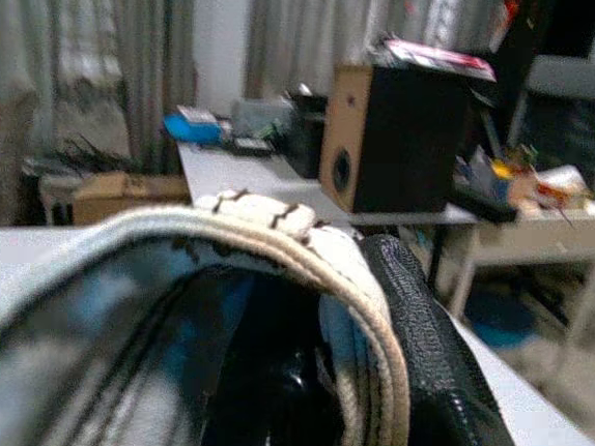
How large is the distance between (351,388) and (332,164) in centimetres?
92.9

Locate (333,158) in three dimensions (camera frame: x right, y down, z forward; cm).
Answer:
(8.4, -14.8, 96.4)

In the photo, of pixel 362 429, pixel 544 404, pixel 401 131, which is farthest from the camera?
pixel 401 131

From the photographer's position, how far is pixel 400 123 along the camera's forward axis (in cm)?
84.2

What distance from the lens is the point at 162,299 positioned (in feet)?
0.241

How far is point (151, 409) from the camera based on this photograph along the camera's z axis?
7.4 centimetres

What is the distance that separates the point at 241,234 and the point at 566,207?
53.10 inches

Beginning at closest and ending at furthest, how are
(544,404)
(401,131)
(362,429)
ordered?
(362,429) < (544,404) < (401,131)

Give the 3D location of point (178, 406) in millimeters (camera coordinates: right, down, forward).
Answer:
(-21, 32, 75)

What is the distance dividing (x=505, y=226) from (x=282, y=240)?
112.1 centimetres

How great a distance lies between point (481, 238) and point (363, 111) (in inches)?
18.60

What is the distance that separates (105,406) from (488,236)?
1101 mm

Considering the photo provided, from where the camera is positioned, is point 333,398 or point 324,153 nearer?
point 333,398

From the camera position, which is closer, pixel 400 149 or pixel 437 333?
pixel 437 333

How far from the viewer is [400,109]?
2.729ft

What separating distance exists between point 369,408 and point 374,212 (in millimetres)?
854

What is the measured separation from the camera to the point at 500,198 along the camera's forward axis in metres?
1.049

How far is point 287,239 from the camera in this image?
60 millimetres

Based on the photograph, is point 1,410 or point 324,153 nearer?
point 1,410

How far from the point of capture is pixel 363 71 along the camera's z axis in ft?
2.699

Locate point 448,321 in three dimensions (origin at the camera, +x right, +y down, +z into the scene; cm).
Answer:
(2.4, 1.6, 6.7)

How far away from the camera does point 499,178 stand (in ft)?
3.402

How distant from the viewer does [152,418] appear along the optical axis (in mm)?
74
